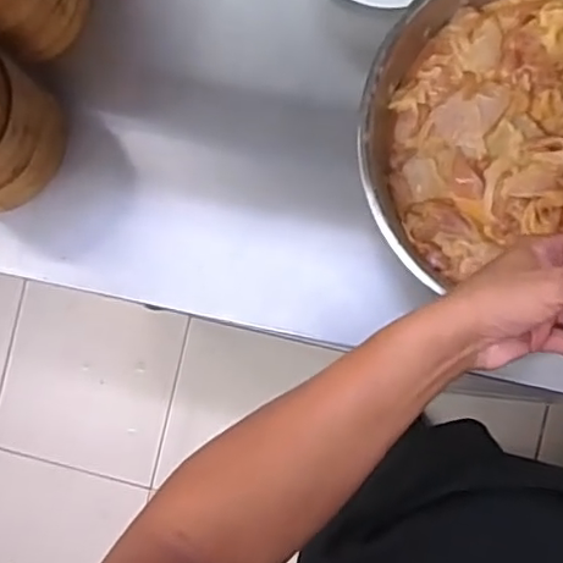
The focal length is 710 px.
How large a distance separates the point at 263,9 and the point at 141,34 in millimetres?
133

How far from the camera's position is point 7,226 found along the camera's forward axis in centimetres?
78.4

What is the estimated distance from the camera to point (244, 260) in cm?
75.6

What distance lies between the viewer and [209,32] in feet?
2.54

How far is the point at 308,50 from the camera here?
76.5cm

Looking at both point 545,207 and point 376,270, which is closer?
point 545,207

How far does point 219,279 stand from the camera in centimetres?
75.2

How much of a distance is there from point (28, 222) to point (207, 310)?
222 mm

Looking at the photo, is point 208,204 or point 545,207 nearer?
point 545,207

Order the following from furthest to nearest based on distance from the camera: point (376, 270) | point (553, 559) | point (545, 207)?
point (376, 270), point (545, 207), point (553, 559)

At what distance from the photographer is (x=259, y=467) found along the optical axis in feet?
1.52

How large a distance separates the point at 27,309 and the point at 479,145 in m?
1.36

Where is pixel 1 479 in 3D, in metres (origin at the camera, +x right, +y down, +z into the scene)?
(-0.676, 0.481, 1.729)

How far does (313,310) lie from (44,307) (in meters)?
1.16

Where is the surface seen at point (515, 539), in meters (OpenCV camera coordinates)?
(0.145, 0.160, 0.427)

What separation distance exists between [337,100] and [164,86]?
187 millimetres

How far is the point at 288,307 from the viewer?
74.1 centimetres

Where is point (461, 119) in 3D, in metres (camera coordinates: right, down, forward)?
(0.164, -0.147, 0.645)

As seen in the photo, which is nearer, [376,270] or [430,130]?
[430,130]

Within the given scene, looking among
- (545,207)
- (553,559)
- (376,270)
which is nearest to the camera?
(553,559)

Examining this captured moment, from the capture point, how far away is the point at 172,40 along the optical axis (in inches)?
30.55

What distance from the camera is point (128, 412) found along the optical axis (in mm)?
1696

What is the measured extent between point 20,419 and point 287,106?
4.133 feet
